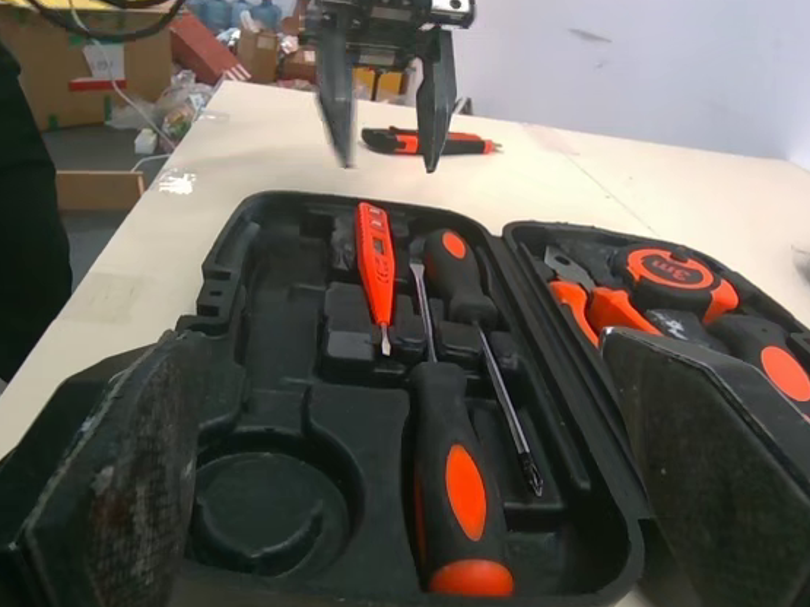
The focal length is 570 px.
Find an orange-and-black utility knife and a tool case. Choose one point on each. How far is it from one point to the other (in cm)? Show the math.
Orange-and-black utility knife: at (666, 277), depth ≈ 30.7 cm
Tool case: at (289, 533), depth ≈ 15.3 cm
Gap across the image ≈ 19.5 cm
Depth gap = 30.7 - 15.3 = 15.4 cm
Straight-line distance = √(gap across the image² + depth gap²) = √(19.5² + 15.4²) = 24.8 cm
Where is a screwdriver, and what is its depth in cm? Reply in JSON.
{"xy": [451, 266], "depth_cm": 28.1}
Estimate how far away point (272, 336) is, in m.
0.230
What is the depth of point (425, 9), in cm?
28.8
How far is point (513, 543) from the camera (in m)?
0.170
